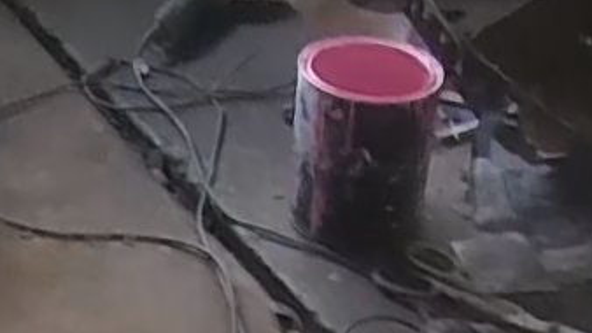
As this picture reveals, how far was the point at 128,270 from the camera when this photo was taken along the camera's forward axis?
104.2 centimetres

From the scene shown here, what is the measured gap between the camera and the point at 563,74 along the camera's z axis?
50.62 inches

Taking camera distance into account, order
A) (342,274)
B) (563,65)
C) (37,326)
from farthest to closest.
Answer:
(563,65) → (342,274) → (37,326)

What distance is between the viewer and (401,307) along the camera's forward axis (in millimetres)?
1008

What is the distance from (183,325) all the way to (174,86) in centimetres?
46.4

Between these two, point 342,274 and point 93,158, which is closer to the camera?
point 342,274

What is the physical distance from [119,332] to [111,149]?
0.373 meters

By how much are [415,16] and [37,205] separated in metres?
0.475

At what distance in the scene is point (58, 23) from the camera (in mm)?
1676

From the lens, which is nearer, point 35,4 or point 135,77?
point 135,77

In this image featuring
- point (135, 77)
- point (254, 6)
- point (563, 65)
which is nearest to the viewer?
point (563, 65)

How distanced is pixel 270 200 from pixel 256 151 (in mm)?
92

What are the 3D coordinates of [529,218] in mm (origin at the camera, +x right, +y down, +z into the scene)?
(274, 61, 1133)

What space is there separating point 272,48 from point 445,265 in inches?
18.03

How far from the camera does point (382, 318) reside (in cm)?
99.8

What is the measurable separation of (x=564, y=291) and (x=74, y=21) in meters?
0.977

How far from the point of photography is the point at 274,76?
4.410 ft

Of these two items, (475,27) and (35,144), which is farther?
(475,27)

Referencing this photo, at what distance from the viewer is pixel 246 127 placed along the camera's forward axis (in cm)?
130.8

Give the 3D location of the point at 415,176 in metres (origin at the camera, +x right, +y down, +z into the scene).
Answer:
(0.130, 0.010, 1.057)

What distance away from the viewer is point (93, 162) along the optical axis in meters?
1.293

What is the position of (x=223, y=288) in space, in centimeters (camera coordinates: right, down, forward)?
(-7.6, 12.8, 104.3)

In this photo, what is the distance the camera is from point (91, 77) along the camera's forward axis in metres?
1.401
